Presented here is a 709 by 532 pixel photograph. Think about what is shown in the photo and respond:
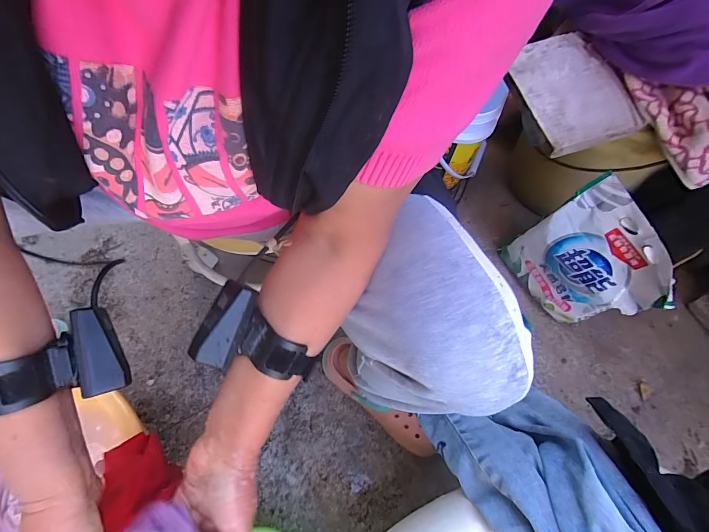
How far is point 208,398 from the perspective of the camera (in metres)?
0.670

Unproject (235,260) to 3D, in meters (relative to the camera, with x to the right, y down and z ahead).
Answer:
(-0.253, -0.011, 0.790)

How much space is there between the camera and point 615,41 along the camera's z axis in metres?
0.544

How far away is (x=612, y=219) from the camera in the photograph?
0.596m

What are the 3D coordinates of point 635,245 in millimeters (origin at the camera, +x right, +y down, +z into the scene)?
(446, -32, 586)

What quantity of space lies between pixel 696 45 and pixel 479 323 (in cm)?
54.7

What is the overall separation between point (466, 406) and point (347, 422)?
437 millimetres

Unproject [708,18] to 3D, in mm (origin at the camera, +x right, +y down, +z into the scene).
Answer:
(462, -323, 483)

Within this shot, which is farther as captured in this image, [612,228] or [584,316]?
[584,316]

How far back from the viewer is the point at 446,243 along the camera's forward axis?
1.000ft

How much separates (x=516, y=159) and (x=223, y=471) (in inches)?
32.08

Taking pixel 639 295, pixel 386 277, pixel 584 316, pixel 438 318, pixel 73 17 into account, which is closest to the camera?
pixel 73 17

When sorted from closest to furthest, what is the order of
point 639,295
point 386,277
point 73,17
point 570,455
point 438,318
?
1. point 73,17
2. point 438,318
3. point 386,277
4. point 570,455
5. point 639,295

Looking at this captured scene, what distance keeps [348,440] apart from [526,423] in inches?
12.34

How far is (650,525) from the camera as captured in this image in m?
0.326

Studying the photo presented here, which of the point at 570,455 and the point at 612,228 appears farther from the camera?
the point at 612,228

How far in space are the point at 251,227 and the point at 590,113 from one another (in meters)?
0.535

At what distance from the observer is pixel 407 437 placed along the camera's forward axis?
615 millimetres

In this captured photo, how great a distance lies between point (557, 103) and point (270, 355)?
21.74 inches

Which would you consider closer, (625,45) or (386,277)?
(386,277)

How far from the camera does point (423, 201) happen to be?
34.9 cm

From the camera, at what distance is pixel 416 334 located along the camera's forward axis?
27.9 centimetres

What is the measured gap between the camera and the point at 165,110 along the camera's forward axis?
0.191 metres
